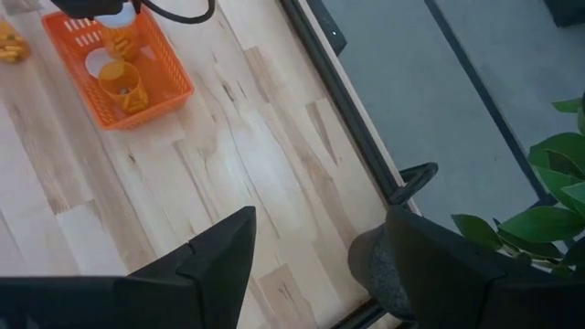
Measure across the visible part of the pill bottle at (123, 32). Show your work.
Real span ≈ 4.4 cm
Edge pixels: (103, 39), (137, 28)
Span in the image = √((137 − 103)² + (39 − 28)²) = 36 px
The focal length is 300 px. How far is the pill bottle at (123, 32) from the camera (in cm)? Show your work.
Depth = focal length × real span ÷ span in the image = 300 × 4.4 ÷ 36 = 36.7 cm
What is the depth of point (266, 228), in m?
0.404
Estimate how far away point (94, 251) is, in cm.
34.7
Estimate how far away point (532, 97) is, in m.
1.792
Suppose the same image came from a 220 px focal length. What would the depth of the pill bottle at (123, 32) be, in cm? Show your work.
Depth = focal length × real span ÷ span in the image = 220 × 4.4 ÷ 36 = 26.9 cm
